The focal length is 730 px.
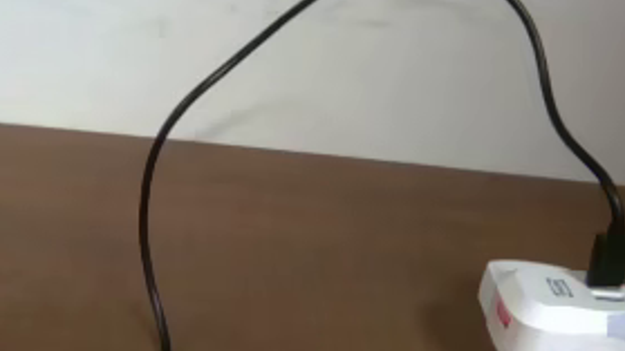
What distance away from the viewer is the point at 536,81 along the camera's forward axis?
624 mm

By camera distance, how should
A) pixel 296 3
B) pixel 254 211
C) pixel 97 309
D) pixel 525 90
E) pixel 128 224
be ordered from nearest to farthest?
pixel 97 309, pixel 128 224, pixel 254 211, pixel 296 3, pixel 525 90

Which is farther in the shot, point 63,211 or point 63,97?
point 63,97

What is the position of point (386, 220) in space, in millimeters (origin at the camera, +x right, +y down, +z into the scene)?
(50, 33, 547)

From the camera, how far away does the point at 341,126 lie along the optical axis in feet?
2.068

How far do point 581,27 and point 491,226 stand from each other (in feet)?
0.560

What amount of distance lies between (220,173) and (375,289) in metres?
0.177

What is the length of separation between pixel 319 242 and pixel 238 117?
0.167 metres

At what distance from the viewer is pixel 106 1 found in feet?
1.877

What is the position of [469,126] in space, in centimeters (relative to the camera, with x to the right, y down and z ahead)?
(12.2, -3.9, 63.7)

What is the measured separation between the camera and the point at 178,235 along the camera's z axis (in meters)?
0.482

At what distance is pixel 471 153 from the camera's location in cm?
64.6

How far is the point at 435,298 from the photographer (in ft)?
1.511

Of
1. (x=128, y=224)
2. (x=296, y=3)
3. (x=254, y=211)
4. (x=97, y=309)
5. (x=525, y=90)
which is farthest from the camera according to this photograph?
(x=525, y=90)

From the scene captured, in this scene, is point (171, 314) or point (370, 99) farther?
point (370, 99)

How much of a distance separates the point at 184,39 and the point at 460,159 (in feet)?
0.823

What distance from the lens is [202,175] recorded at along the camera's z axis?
22.44 inches

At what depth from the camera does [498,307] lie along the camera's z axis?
38.6 cm

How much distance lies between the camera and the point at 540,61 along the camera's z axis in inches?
16.84

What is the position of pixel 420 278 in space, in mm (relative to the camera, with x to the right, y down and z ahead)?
(65, 66, 480)

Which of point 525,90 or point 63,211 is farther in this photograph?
point 525,90

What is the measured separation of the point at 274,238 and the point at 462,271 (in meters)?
0.122

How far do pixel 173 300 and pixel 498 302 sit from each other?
0.567 ft
